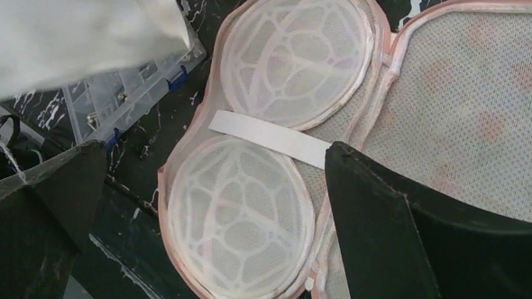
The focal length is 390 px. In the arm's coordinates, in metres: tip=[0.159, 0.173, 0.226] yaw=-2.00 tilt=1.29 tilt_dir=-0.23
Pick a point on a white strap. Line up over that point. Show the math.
White strap: pixel (281, 139)
Spot straight below the gripper: (370, 199)
Offset right in the picture ≈ -0.059 m
Offset up in the picture ≈ 0.051 m
Picture right, in the arm's axes = (cos(yaw), sin(yaw)) = (cos(-2.00), sin(-2.00)) = (-0.416, -0.909)
Picture up, in the arm's axes = (-sin(yaw), cos(yaw)) = (0.909, -0.416)
Move = offset right × picture right + offset up × picture up = -0.059 × (-0.416, -0.909) + 0.051 × (0.909, -0.416) = (0.071, 0.032) m
New position = tip + move = (0.159, 0.173) + (0.071, 0.032) = (0.230, 0.205) m
Length of the move = √(0.071² + 0.032²) = 0.078 m
Lined up to begin with (within 0.02 m)? 0.078 ≥ 0.02, so no
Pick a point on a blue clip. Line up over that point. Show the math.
Blue clip: pixel (178, 82)
Spot straight below the gripper: (370, 199)
Offset right in the picture ≈ -0.184 m
Offset up in the picture ≈ 0.136 m
Picture right, in the arm's axes = (cos(yaw), sin(yaw)) = (cos(-2.00), sin(-2.00)) = (-0.416, -0.909)
Picture up, in the arm's axes = (-sin(yaw), cos(yaw)) = (0.909, -0.416)
Move = offset right × picture right + offset up × picture up = -0.184 × (-0.416, -0.909) + 0.136 × (0.909, -0.416) = (0.200, 0.111) m
New position = tip + move = (0.159, 0.173) + (0.200, 0.111) = (0.359, 0.284) m
Length of the move = √(0.200² + 0.111²) = 0.229 m
Lined up to begin with (within 0.02 m)? 0.229 ≥ 0.02, so no
